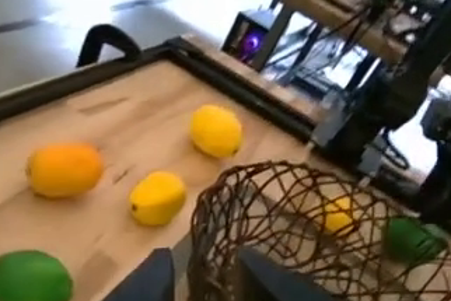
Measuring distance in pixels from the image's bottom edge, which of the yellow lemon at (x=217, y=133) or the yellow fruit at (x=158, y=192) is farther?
the yellow lemon
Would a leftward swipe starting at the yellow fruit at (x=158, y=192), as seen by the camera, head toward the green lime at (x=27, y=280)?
yes
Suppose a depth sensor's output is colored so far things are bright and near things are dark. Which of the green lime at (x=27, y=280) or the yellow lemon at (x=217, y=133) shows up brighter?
the yellow lemon
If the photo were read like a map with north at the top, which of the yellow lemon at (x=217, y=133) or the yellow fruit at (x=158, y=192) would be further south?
the yellow fruit
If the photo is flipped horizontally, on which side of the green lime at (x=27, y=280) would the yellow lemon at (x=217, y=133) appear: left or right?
left
